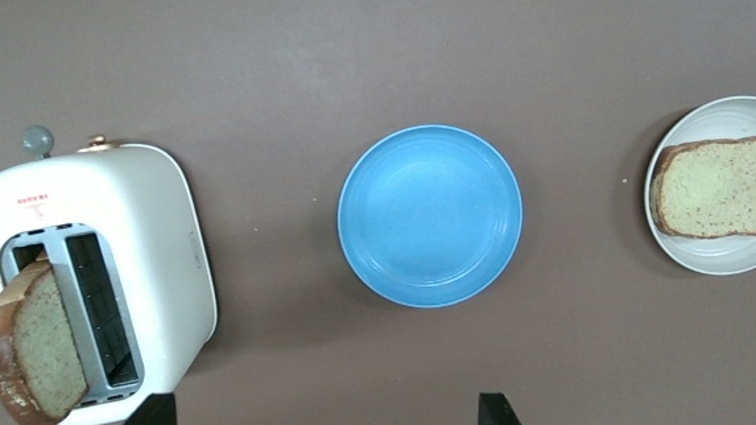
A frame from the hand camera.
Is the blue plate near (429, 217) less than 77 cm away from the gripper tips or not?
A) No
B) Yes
B

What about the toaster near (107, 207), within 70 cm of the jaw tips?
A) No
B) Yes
B

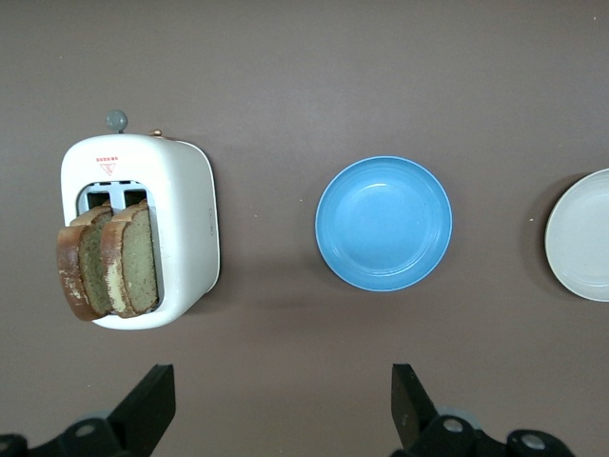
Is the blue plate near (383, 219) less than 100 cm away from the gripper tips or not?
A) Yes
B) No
A

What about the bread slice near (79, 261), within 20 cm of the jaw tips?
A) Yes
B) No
B

